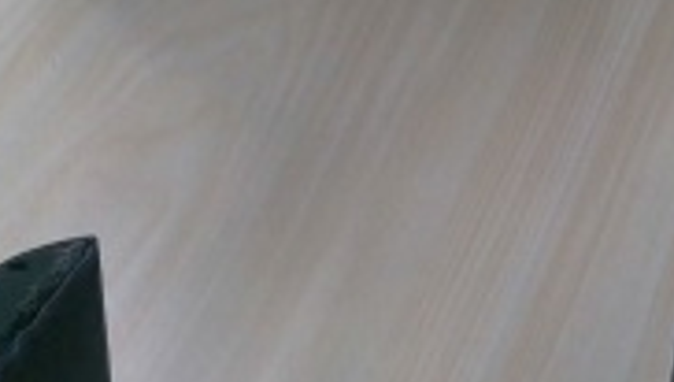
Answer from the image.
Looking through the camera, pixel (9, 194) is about 0.20 m away.
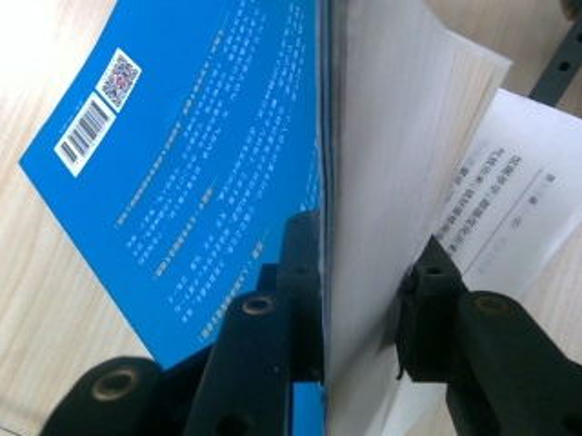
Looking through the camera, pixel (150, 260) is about 0.23 m away.
